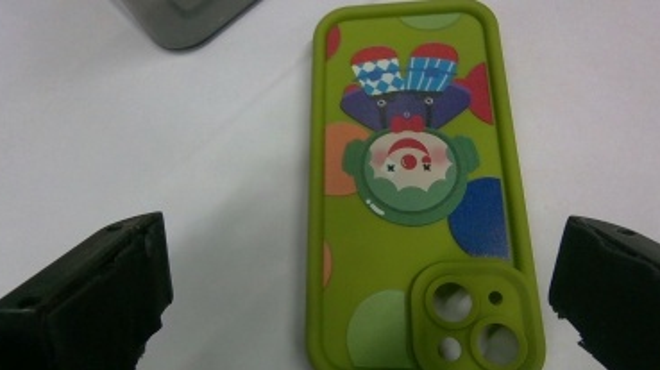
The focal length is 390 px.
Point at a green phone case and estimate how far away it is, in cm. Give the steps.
Position in the image: (424, 319)
Opposite edges: (310, 196), (523, 196)
Size in pixels = 523 - 310 = 213 px
Actual size ≈ 7.4 cm
Distance = focal length × actual size / size in pixels = 390 × 7.4 / 213 = 13.5 cm
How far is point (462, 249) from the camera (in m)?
0.13
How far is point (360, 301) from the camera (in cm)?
13.0
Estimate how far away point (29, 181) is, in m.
0.17
